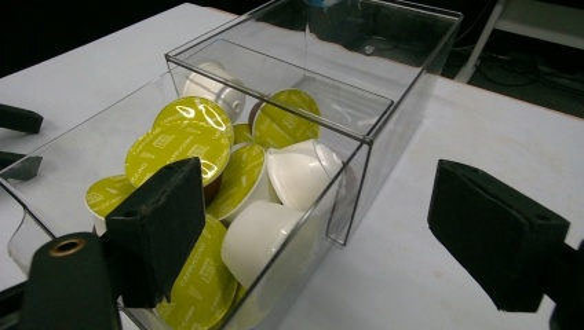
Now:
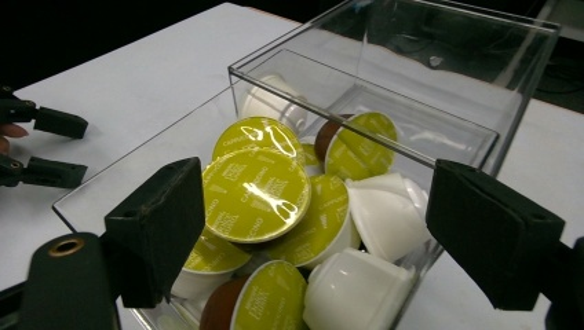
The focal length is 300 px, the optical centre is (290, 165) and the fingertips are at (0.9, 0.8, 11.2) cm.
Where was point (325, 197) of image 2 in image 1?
[248, 162]
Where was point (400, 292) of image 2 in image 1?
[290, 225]
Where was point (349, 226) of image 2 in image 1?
[266, 184]
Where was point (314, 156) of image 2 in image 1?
[248, 132]
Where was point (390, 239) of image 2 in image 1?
[301, 193]
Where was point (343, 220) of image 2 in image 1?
[257, 178]
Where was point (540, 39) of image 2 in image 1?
[446, 26]
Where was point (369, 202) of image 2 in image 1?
[284, 164]
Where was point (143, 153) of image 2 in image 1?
[83, 132]
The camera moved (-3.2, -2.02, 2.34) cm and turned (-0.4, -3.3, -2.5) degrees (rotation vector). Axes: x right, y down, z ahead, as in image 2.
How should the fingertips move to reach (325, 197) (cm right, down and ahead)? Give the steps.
In image 1: (248, 162)
Lens distortion: small
With the camera's turn undone = (248, 162) rotated by (0.4, 3.3, 2.5) degrees = (266, 158)
Parallax in x = 266 - 325 = -59 px
Pixels from centre = 266 - 290 = -24 px
Depth = (focal length * move right - pixels from centre * move ahead) / parallax = (300 * (-3.2) - (-24) * 2.34) / (-59) = (-960 - (-56.16)) / (-59) = -903.84 / (-59) = 15.3 cm
Right of the camera = (x - centre x) * depth / focal length = (325 - 290) * 15.3 / 300 = 1.8 cm
Down from the camera = (y - centre y) * depth / focal length = (197 - 165) * 15.3 / 300 = 1.6 cm
Offset = (right, down, depth) - fingertips = (1.8, 1.6, 15.3) - (0.9, 0.8, 11.2) = (0.9, 0.8, 4.1) cm
Would the fingertips close on that exact spot? no
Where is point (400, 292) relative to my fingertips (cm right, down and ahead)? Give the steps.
In image 1: (290, 225)
Lens distortion: small
With the camera's turn undone = (290, 225) rotated by (0.4, 3.3, 2.5) degrees = (305, 223)
Parallax in x = 305 - 400 = -95 px
Pixels from centre = 305 - 290 = 15 px
Depth = (focal length * move right - pixels from centre * move ahead) / parallax = (300 * (-3.2) - 15 * 2.34) / (-95) = (-960 - 35.1) / (-95) = -995.1 / (-95) = 10.5 cm
Right of the camera = (x - centre x) * depth / focal length = (400 - 290) * 10.5 / 300 = 3.9 cm
Down from the camera = (y - centre y) * depth / focal length = (292 - 165) * 10.5 / 300 = 4.4 cm
Offset = (right, down, depth) - fingertips = (3.9, 4.4, 10.5) - (0.9, 0.8, 11.2) = (3.0, 3.6, -0.7) cm
Would the fingertips close on that exact spot? no
